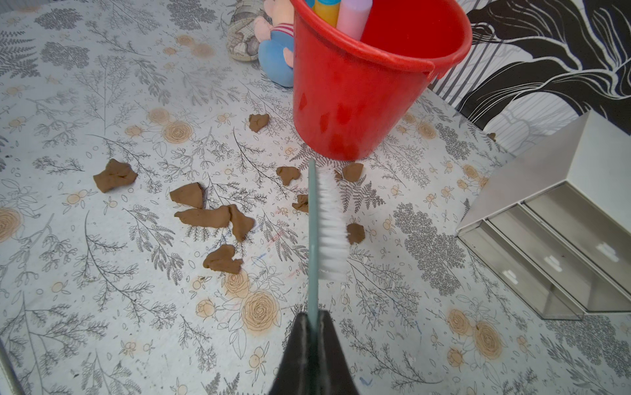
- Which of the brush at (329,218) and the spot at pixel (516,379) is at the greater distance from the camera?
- The spot at pixel (516,379) is further.
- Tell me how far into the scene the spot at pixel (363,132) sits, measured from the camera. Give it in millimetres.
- 294mm from the camera.
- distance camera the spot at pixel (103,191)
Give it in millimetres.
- Depth: 265mm.
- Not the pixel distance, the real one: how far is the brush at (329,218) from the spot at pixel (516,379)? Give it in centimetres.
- The distance is about 34.8cm.
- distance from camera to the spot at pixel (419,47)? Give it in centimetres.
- 30.6cm from the camera.
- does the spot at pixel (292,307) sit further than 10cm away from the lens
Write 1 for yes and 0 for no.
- 1
